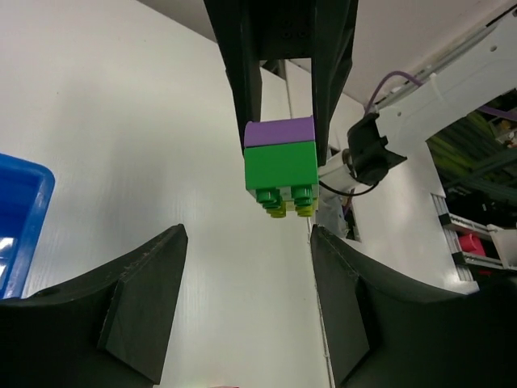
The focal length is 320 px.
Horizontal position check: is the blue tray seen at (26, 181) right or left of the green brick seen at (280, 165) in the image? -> Left
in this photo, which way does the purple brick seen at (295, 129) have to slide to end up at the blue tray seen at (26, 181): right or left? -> Left
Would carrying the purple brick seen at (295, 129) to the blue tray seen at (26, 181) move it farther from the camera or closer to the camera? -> Farther
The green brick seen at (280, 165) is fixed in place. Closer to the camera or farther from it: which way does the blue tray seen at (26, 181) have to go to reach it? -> Closer
